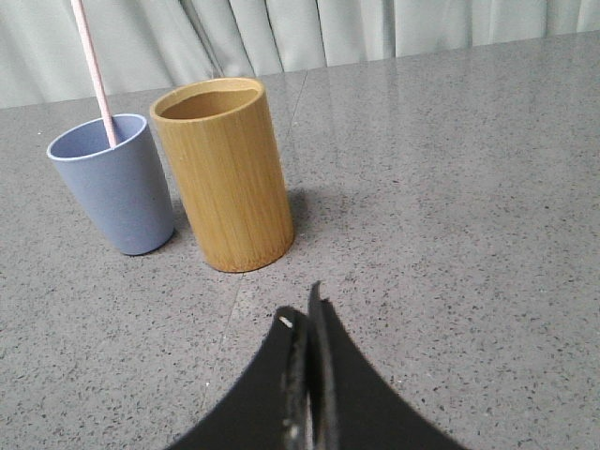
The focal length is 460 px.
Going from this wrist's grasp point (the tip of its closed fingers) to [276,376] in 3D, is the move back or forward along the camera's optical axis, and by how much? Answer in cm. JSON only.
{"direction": "back", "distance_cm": 3.6}

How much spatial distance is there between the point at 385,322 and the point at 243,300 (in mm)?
105

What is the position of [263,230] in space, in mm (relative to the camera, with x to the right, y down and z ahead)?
(-25, 12, 349)

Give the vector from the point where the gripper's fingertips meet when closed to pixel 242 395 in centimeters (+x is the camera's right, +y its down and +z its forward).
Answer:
(-1.2, -0.3, -4.1)

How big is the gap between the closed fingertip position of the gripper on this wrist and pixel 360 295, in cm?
21.4

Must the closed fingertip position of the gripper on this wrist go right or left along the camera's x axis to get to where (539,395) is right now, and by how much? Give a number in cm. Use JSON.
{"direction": "right", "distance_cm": 12.5}

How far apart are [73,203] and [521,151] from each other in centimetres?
46.8

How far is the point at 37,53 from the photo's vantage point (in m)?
0.80

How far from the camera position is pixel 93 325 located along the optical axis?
1.137 ft

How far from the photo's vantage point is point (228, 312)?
33.4 cm

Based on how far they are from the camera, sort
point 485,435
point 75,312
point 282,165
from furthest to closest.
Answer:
1. point 282,165
2. point 75,312
3. point 485,435

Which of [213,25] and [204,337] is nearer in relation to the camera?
[204,337]

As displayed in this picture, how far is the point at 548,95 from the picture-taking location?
53.1 cm

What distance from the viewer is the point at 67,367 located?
31.7 centimetres

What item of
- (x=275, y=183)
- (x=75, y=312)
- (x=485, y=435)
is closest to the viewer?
(x=485, y=435)

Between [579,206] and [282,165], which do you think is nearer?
[579,206]

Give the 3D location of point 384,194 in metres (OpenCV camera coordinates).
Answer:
(0.081, -0.018, 0.423)

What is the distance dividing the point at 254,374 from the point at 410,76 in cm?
63.6

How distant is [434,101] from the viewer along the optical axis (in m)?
0.57

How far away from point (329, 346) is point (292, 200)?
354 millimetres

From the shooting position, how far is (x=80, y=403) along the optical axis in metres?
0.29

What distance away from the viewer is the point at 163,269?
0.39 metres

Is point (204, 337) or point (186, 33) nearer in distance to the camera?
point (204, 337)

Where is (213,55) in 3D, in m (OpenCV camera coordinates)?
(-0.137, -0.259, 0.757)

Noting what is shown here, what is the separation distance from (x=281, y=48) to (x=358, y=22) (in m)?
0.12

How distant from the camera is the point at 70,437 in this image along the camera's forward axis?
27.3 centimetres

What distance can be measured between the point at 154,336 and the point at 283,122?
1.141ft
